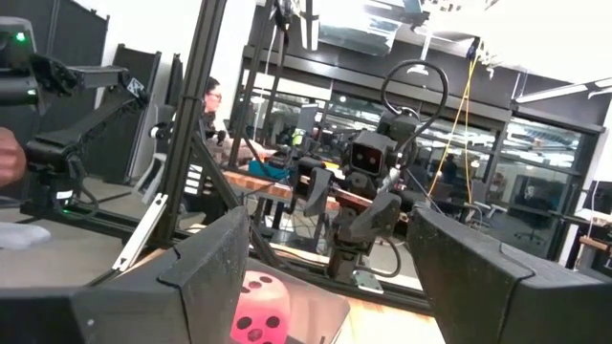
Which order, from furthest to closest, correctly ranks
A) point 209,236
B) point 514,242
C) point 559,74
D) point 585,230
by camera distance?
point 514,242 > point 559,74 > point 585,230 > point 209,236

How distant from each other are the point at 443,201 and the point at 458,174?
0.524 metres

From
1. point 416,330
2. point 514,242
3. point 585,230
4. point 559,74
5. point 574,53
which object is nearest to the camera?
point 416,330

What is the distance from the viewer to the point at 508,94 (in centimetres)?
421.9

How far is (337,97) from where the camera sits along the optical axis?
4273mm

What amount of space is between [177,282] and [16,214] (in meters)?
0.753

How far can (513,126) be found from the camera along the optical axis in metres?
4.326

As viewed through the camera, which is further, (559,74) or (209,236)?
(559,74)

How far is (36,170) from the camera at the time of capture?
0.593 metres

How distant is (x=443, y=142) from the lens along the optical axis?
426.7cm

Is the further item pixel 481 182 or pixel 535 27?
pixel 481 182

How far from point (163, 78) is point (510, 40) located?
4.006m

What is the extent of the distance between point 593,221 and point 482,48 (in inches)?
88.25

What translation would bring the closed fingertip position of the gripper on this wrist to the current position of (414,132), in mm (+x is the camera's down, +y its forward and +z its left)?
(-69, 330, -145)

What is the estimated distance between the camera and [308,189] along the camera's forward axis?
0.439 m

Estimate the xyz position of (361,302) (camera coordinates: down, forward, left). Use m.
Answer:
(0.253, 0.584, -0.108)

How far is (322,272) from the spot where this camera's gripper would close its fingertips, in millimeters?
564

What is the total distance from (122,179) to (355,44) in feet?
10.691

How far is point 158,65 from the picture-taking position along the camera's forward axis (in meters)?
3.508

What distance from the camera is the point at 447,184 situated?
4212 millimetres

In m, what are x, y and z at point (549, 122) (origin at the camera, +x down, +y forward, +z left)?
(-0.638, 4.314, -3.435)

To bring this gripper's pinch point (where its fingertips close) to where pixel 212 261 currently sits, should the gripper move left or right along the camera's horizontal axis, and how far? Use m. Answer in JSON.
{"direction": "left", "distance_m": 0.032}

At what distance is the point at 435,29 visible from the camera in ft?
11.995

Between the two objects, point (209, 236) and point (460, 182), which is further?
point (460, 182)

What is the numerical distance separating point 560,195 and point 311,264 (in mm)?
5210

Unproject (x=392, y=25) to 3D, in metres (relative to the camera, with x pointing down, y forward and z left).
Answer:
(-1.641, 3.549, -1.009)

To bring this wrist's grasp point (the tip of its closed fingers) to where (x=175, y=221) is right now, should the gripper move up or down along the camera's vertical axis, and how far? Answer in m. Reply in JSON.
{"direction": "down", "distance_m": 0.084}
